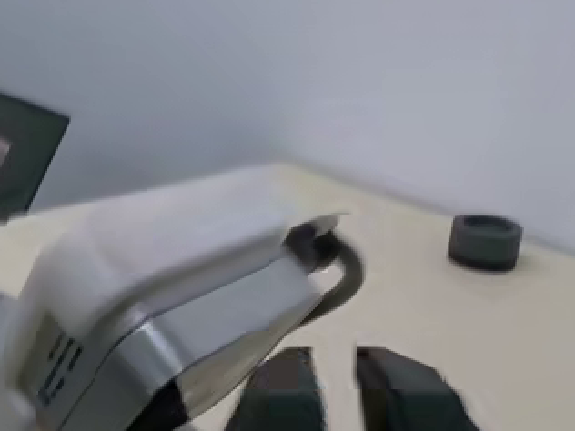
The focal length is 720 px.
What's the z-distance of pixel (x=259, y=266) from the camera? Roughly 4.8 inches from the viewpoint.
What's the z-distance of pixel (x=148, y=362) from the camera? Roughly 4.1 inches from the viewpoint.
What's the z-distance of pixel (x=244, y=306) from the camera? Roughly 4.6 inches from the viewpoint.
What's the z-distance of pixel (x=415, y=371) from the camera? Roughly 3.3 inches from the viewpoint.
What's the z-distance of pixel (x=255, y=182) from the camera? Roughly 5.2 inches from the viewpoint.
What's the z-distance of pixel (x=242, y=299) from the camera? Roughly 4.6 inches from the viewpoint.
